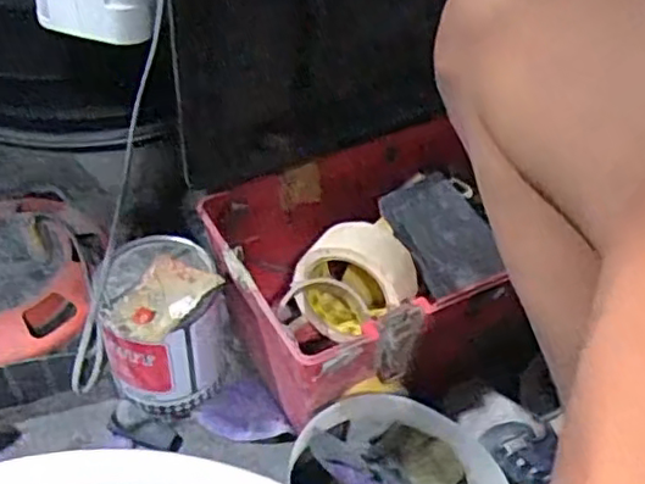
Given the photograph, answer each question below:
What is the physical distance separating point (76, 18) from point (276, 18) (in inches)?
6.00

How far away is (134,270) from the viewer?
2.051ft

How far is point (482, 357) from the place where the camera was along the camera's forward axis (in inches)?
27.61

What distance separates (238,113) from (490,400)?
1.080ft

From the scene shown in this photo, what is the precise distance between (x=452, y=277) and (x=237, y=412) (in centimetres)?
22.4

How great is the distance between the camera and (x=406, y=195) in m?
0.667

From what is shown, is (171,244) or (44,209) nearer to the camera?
(171,244)

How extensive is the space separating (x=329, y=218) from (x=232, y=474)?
0.350 m

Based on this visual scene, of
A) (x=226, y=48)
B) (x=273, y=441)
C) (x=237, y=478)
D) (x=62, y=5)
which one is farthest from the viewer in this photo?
(x=273, y=441)

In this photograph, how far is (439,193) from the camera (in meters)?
0.670

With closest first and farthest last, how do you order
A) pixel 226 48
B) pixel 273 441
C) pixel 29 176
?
pixel 226 48, pixel 273 441, pixel 29 176

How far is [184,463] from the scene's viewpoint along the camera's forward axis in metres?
0.419

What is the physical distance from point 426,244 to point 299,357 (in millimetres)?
175

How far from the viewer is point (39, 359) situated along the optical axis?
630mm

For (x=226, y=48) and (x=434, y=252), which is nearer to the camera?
(x=226, y=48)

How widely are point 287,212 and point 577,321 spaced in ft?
1.044

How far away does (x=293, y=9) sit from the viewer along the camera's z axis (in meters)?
0.595

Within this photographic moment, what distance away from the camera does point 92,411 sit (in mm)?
670

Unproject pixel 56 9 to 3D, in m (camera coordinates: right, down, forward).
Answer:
(-0.193, -0.169, 0.540)

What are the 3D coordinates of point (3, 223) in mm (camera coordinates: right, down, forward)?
(-302, -17, 705)

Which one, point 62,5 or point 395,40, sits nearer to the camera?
point 62,5

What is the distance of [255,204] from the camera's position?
0.680 meters

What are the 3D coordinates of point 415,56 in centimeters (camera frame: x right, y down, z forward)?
(8.4, -17.0, 69.5)
